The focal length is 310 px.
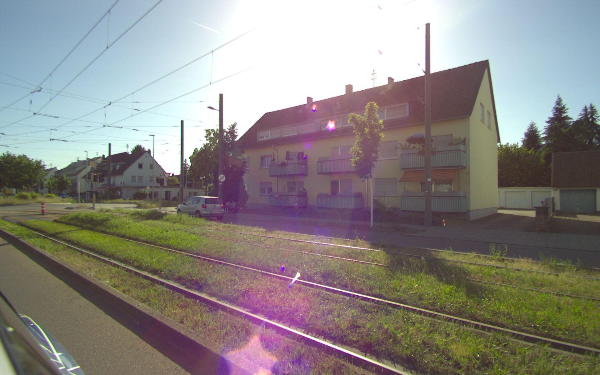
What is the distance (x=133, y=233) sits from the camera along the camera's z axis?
10.8m

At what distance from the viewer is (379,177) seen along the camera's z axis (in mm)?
24002

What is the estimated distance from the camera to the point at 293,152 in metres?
29.8

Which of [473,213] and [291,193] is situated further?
[291,193]

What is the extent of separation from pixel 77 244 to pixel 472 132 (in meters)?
22.3

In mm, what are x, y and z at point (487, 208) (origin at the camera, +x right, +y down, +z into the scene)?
(14865, 1643, 24119)

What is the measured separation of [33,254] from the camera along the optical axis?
7.45 m

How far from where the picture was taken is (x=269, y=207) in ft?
98.0

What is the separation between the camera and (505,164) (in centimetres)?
4241

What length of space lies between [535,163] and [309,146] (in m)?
33.4

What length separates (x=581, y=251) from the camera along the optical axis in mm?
9152

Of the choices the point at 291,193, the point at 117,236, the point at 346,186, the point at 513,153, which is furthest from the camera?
the point at 513,153

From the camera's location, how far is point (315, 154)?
92.4 ft

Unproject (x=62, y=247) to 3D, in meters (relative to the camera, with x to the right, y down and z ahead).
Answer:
(-6.08, 1.53, 8.11)

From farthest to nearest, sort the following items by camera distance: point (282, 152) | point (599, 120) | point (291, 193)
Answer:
point (599, 120), point (282, 152), point (291, 193)

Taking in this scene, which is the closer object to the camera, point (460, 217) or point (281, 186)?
point (460, 217)

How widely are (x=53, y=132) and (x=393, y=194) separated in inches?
1094

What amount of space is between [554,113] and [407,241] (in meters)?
66.0

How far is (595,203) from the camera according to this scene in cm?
2542

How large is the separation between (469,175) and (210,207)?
641 inches

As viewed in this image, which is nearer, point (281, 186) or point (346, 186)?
point (346, 186)

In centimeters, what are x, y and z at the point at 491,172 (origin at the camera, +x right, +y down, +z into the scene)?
(1627, -109, 2584)

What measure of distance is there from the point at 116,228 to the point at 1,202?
34.0m
